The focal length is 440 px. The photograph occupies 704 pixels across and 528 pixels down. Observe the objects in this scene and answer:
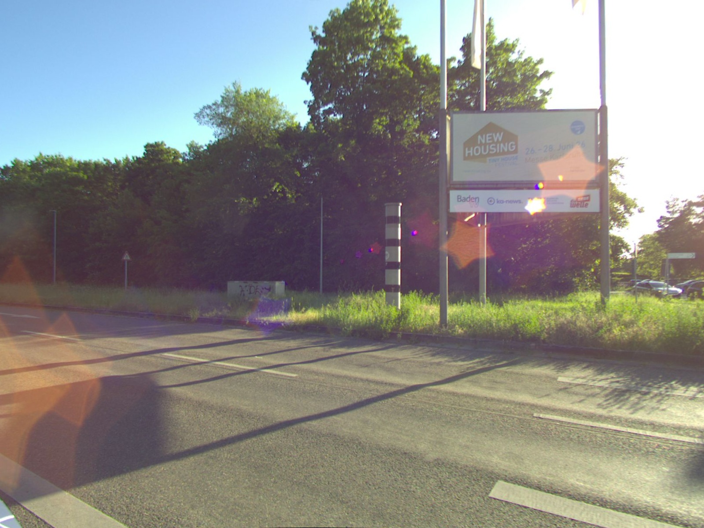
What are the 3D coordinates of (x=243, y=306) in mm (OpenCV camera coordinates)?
(-3489, 1318, 13851)

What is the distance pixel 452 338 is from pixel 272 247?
2478 cm

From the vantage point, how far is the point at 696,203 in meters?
62.8

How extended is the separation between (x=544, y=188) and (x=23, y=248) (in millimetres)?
54776

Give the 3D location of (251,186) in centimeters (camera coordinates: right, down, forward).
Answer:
(-817, -611, 3505)

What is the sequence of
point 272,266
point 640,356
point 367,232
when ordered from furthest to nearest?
point 272,266, point 367,232, point 640,356

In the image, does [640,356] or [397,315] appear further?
[397,315]

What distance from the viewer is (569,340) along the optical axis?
7.85m

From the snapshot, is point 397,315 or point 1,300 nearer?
point 397,315

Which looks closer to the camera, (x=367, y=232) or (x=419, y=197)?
(x=419, y=197)

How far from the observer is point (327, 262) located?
37.0m

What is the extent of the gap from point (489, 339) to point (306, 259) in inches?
907

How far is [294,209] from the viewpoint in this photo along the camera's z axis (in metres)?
34.9

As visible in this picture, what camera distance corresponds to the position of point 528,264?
27.8 m

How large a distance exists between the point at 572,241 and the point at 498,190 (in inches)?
740

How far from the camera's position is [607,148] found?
937cm

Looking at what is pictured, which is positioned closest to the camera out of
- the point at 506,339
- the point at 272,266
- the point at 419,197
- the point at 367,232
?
the point at 506,339

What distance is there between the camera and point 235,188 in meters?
33.9

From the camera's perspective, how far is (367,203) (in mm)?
32062

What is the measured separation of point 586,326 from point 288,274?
83.7 feet

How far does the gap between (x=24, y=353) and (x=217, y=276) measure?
2740 cm

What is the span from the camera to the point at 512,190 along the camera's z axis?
9.32 metres

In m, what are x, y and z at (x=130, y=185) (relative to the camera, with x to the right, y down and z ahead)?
(-26.69, -9.23, 50.81)
